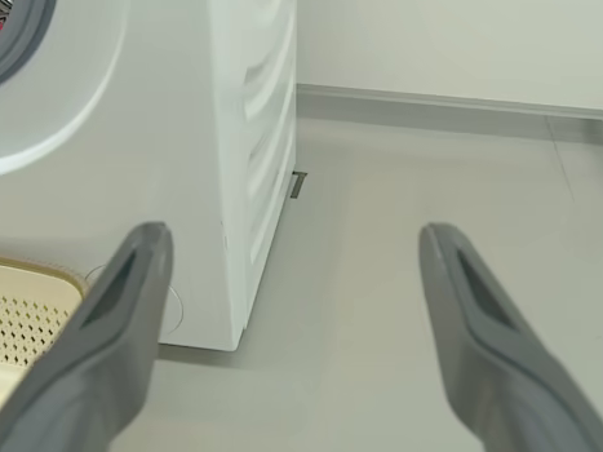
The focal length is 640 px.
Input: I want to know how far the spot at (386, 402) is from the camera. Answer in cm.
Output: 69.9
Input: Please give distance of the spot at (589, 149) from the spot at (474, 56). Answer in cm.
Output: 29.0
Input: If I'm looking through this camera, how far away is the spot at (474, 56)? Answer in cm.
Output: 111.3
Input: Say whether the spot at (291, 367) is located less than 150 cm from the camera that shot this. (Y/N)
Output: Y
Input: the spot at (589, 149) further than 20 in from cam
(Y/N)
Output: Y
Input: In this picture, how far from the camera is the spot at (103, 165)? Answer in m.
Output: 0.578
